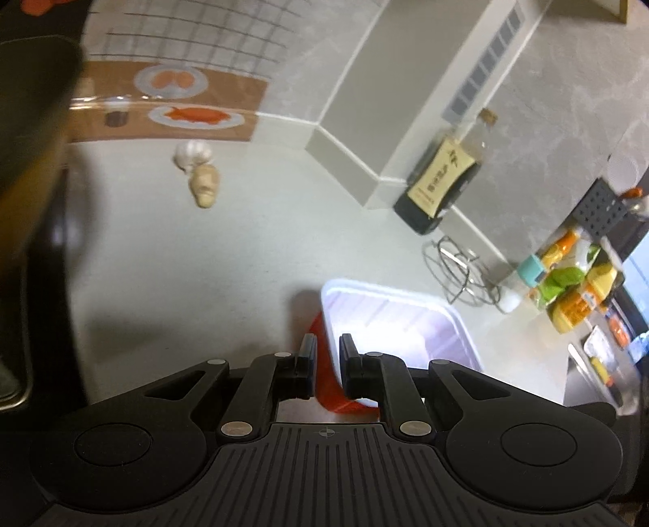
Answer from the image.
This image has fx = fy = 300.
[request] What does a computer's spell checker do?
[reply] It finds words that may be misspelled and suggests corrections.
[request] Tell me how far into the scene the dark sauce bottle located at column 440, row 183 sits, measured from the camera. In inches, please. Answer in a sentence.
[reply] Looking through the camera, the dark sauce bottle located at column 440, row 183 is about 19.4 inches away.
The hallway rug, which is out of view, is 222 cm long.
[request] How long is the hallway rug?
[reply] The hallway rug is 222 cm long.
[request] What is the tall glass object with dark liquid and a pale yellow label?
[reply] Bottle
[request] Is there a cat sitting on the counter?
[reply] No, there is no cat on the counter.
[request] Work out how far the point located at column 162, row 106 is from the camera's viewpoint. In inches, please. Answer in a sentence.
[reply] The range from the camera to the point located at column 162, row 106 is 13.8 inches.
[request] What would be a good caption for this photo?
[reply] A robot gripper reaches over a pale kitchen counter with a plastic container, a bottle and some cooking ingredients.
[request] depth from camera for point column 543, row 477
In inches, please. Answer in a sentence.
[reply] Point column 543, row 477 sits 1.4 inches from the camera.
